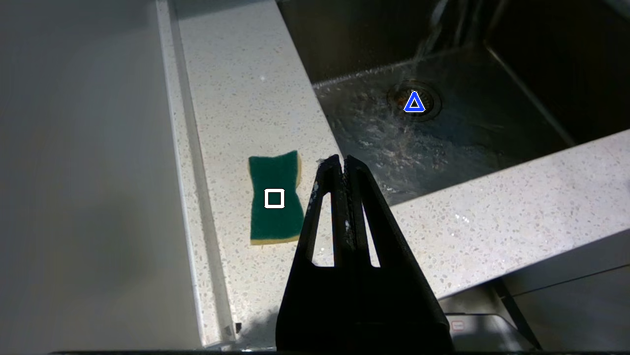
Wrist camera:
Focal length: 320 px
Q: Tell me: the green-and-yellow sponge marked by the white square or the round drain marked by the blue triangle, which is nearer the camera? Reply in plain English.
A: I'd say the green-and-yellow sponge.
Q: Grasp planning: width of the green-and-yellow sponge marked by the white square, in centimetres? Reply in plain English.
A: Around 4.9 centimeters across.
